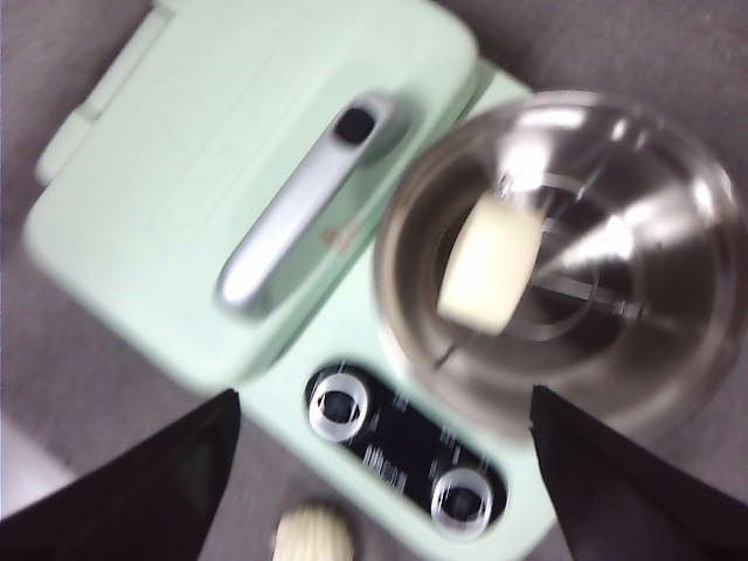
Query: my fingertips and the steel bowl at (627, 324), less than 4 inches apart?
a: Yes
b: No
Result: b
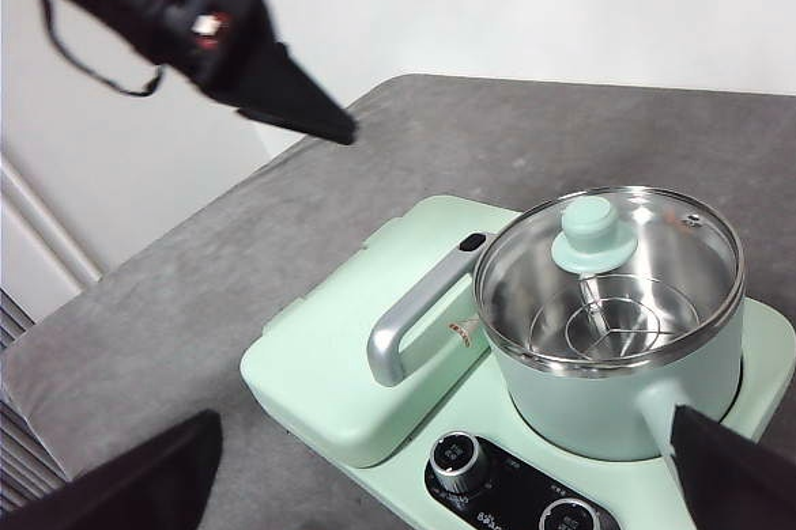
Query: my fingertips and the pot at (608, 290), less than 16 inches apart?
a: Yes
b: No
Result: a
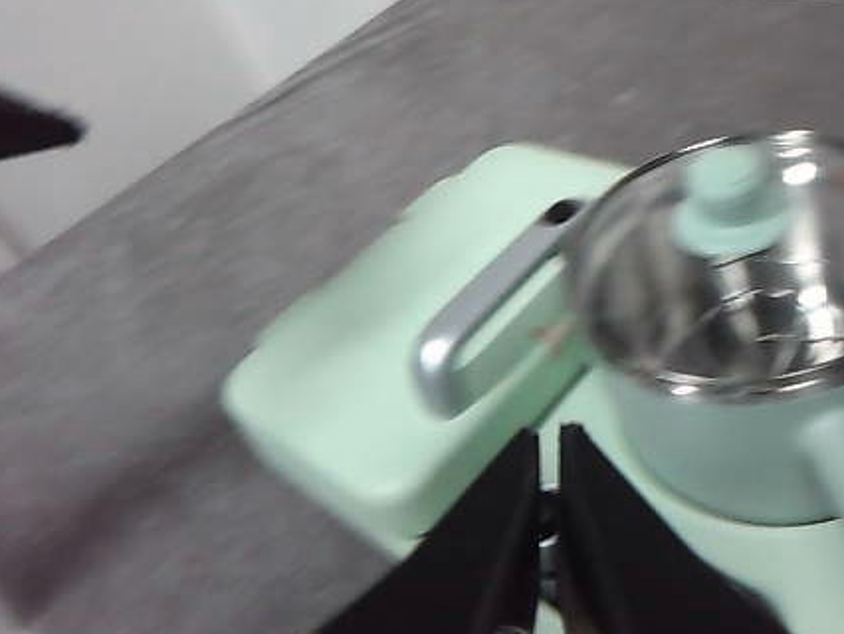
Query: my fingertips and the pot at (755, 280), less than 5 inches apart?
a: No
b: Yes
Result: a
